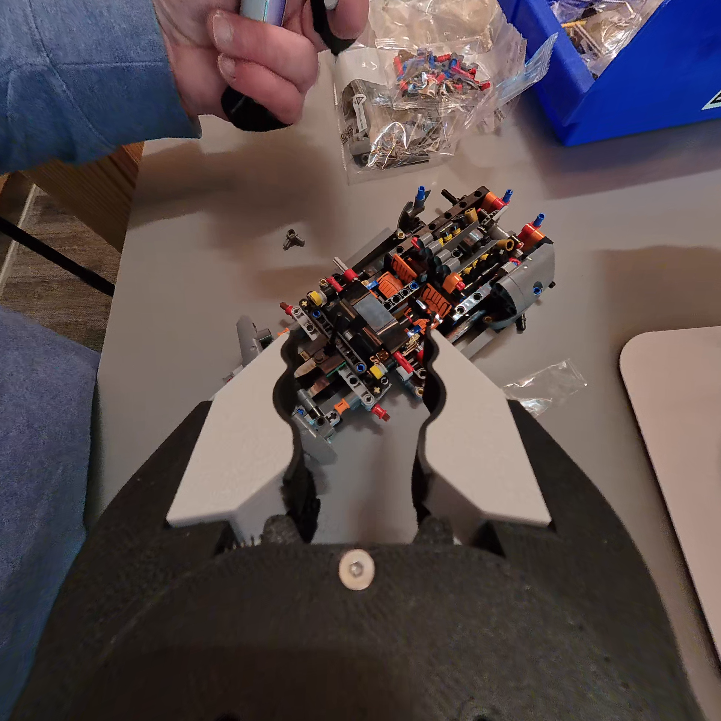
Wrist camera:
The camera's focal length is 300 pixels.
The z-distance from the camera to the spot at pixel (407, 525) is 19.5 cm.
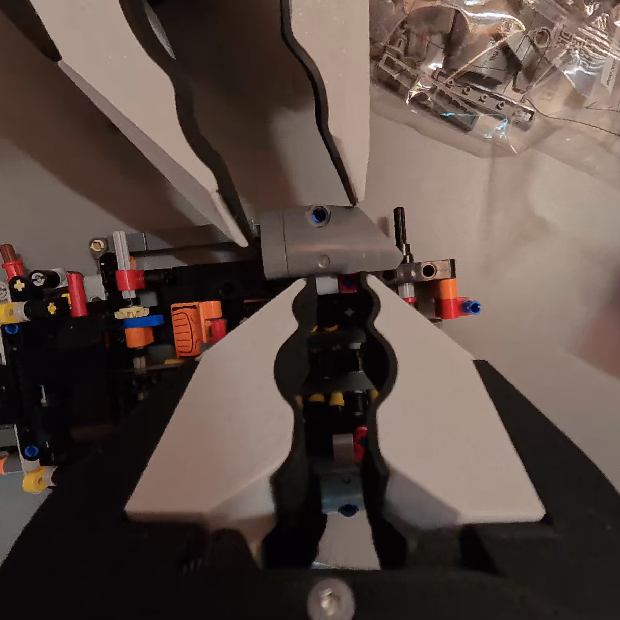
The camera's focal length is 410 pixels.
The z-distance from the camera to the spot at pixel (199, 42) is 18.3 cm.
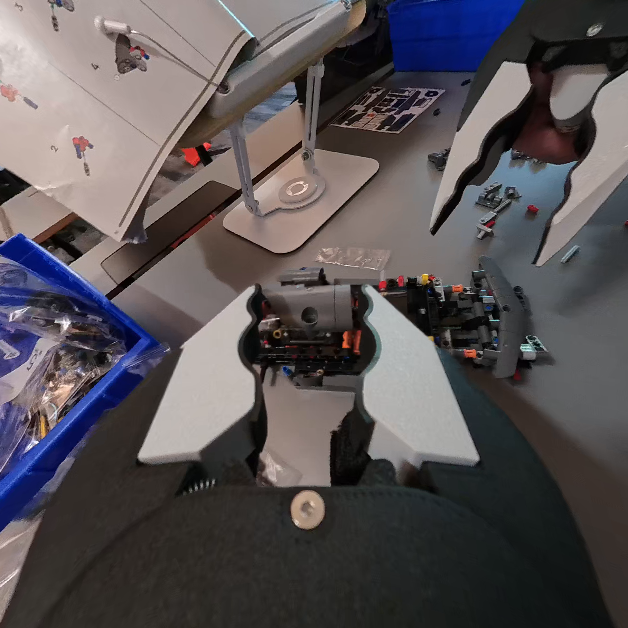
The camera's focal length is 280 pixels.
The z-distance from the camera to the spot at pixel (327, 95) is 61.6 cm.
